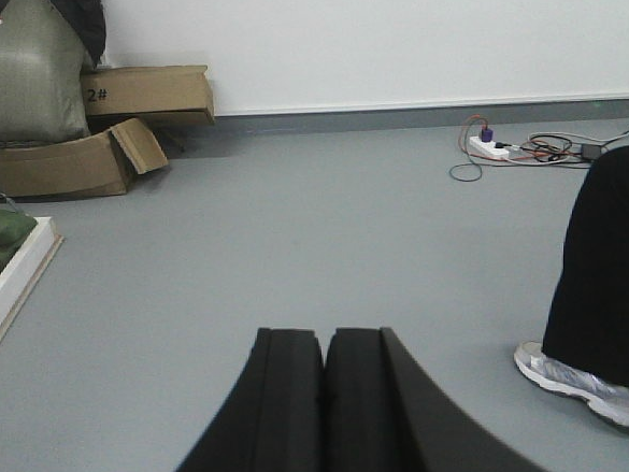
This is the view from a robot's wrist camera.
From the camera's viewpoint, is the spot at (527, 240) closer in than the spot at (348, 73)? Yes
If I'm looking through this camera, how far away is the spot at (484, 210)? 195 cm
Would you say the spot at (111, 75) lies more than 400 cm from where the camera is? No
